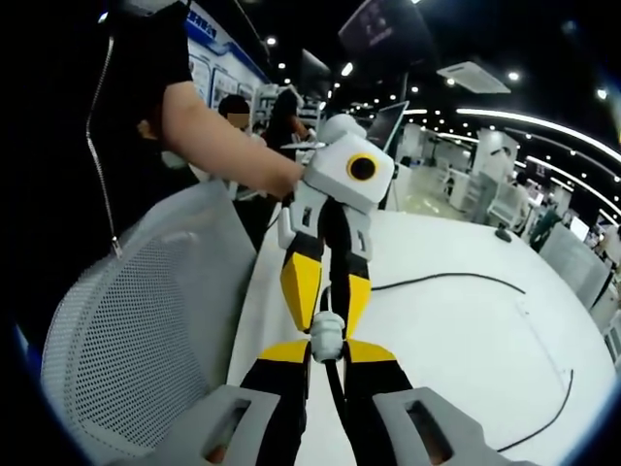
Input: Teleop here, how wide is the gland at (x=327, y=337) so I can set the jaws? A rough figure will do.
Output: 2 centimeters
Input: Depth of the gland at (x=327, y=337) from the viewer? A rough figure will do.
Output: 11 centimeters
